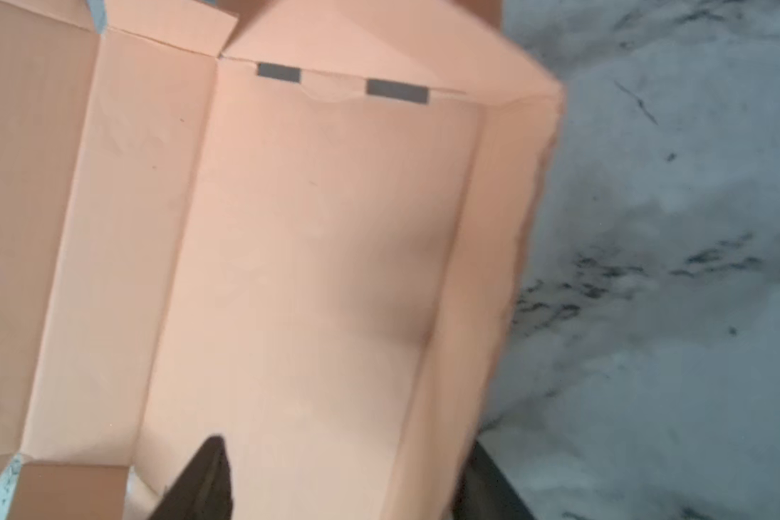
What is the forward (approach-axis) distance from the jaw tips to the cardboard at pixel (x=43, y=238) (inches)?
2.2 in.
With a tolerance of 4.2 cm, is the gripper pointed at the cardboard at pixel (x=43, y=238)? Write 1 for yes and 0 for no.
0
